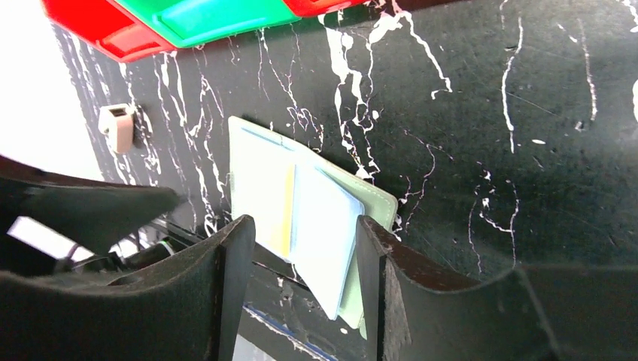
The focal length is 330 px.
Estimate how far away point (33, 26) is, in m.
0.516
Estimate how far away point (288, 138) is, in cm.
23.4
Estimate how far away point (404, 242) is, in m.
0.196
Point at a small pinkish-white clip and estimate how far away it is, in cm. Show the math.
Location: (116, 114)
Edges: (116, 104), (116, 152)
Size in pixels = 152 - 104 = 48 px
Real size ≈ 6.2 cm
Distance = focal length * real size / size in pixels = 330 * 6.2 / 48 = 42.6 cm
